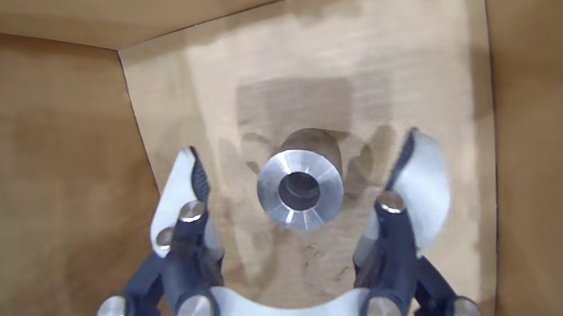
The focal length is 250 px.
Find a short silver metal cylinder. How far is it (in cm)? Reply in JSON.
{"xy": [301, 190], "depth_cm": 11.3}
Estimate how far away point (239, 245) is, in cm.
17.6
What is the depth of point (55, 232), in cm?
11.0
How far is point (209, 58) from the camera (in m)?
0.150
